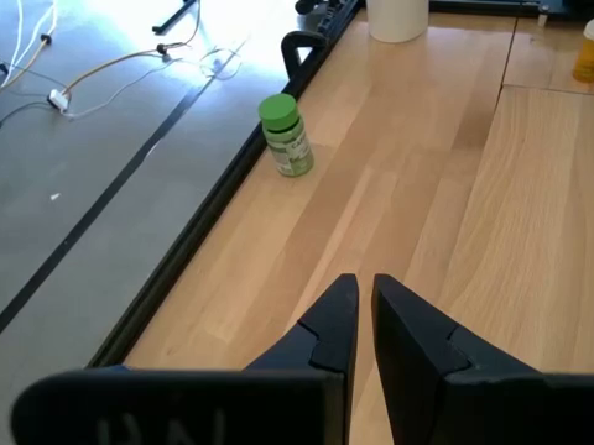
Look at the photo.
### How wide is the green-capped medicine bottle seen at [282, 122] where the fingers would close on it?
(A) 2.6 cm
(B) 1.5 cm
(C) 7.7 cm
(D) 4.5 cm
(D)

### Estimate depth: the green-capped medicine bottle seen at [282, 122].
(A) 45.0 cm
(B) 28.2 cm
(C) 17.7 cm
(A)

### length the green-capped medicine bottle seen at [282, 122] please
(A) 10.1 cm
(B) 17.9 cm
(C) 5.7 cm
(A)

